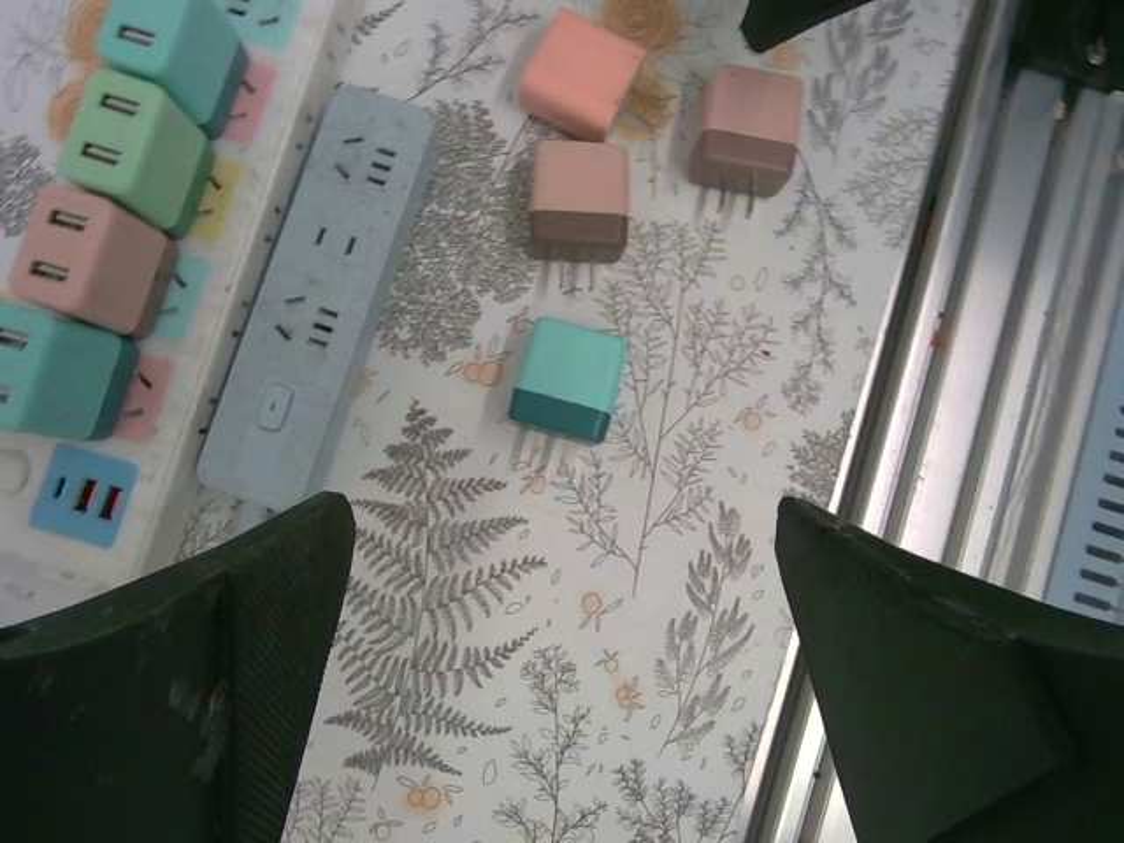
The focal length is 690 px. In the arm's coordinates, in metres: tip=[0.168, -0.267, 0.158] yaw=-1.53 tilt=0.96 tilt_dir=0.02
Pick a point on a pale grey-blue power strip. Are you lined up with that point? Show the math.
Pale grey-blue power strip: at (360, 192)
Where the gripper would land, going straight down: (553, 497)
Offset right in the image: about -0.079 m
Offset up in the image: about 0.123 m
Image right, in the arm's axes = (cos(yaw), sin(yaw)) = (cos(-1.53), sin(-1.53)) = (0.041, -0.999)
Image up, in the arm's axes = (-sin(yaw), cos(yaw)) = (0.999, 0.041)
Move = offset right * image right + offset up * image up = -0.079 * (0.041, -0.999) + 0.123 * (0.999, 0.041) = (0.120, 0.084) m
Goal = tip + move = (0.168, -0.267) + (0.120, 0.084) = (0.288, -0.183) m
Distance to move = sqrt(0.120^2 + 0.084^2) = 0.146 m
Lined up (within 0.02 m)? 0.146 >= 0.02, so no
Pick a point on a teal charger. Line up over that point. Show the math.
Teal charger: at (67, 369)
Where the gripper would land, going straight down: (553, 497)
Offset right in the image: about -0.163 m
Offset up in the image: about 0.043 m
Image right, in the arm's axes = (cos(yaw), sin(yaw)) = (cos(-1.53), sin(-1.53)) = (0.041, -0.999)
Image up, in the arm's axes = (-sin(yaw), cos(yaw)) = (0.999, 0.041)
Move = offset right * image right + offset up * image up = -0.163 * (0.041, -0.999) + 0.043 * (0.999, 0.041) = (0.036, 0.165) m
Goal = tip + move = (0.168, -0.267) + (0.036, 0.165) = (0.204, -0.102) m
Distance to move = sqrt(0.036^2 + 0.165^2) = 0.169 m
Lined up already (within 0.02 m)? 0.169 >= 0.02, so no
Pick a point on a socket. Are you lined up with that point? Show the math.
Socket: at (88, 483)
Where the gripper would land, going straight down: (553, 497)
Offset right in the image: about -0.180 m
Offset up in the image: about 0.004 m
Image right, in the arm's axes = (cos(yaw), sin(yaw)) = (cos(-1.53), sin(-1.53)) = (0.041, -0.999)
Image up, in the arm's axes = (-sin(yaw), cos(yaw)) = (0.999, 0.041)
Move = offset right * image right + offset up * image up = -0.180 * (0.041, -0.999) + 0.004 * (0.999, 0.041) = (-0.003, 0.180) m
Goal = tip + move = (0.168, -0.267) + (-0.003, 0.180) = (0.165, -0.087) m
Distance to move = sqrt((-0.003)^2 + 0.180^2) = 0.180 m
Lined up (within 0.02 m)? 0.180 >= 0.02, so no
